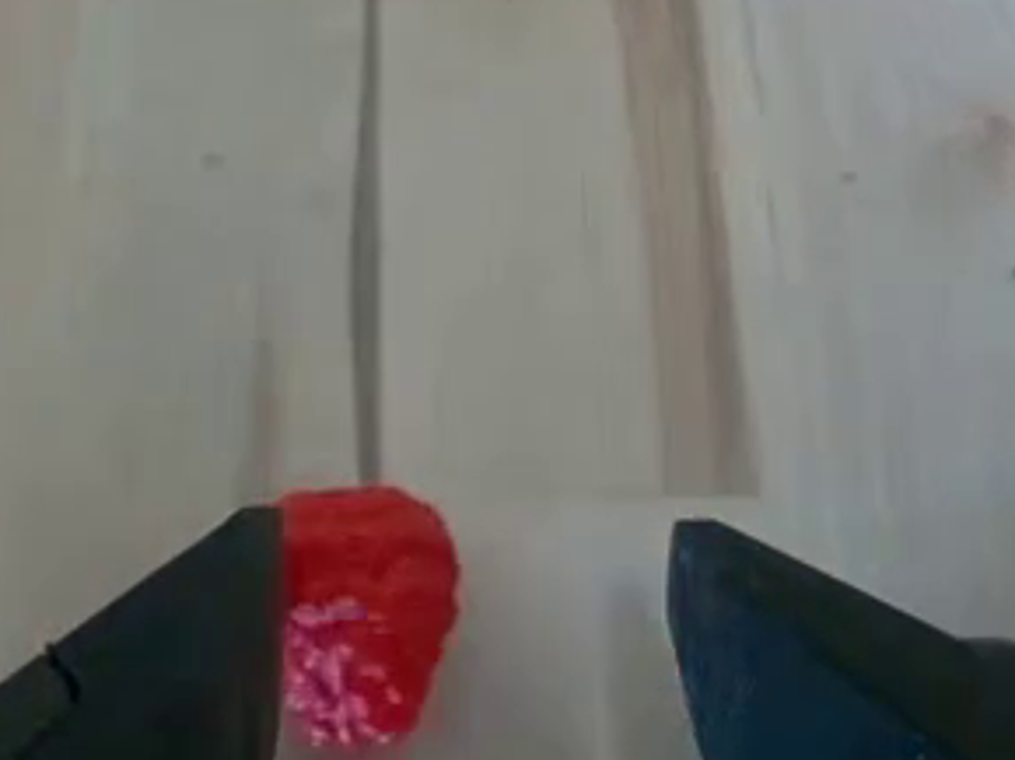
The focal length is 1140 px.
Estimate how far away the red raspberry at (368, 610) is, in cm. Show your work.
True size ≈ 2.6 cm
Opposite edges: (366, 487), (371, 747)
Size in pixels = sqrt((371 - 366)^2 + (747 - 487)^2) = 260 px
Distance from the camera = focal length * true size / size in pixels = 1140 * 2.6 / 260 = 11.4 cm
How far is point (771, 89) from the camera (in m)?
0.148
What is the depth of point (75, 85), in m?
0.158
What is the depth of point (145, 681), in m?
0.072
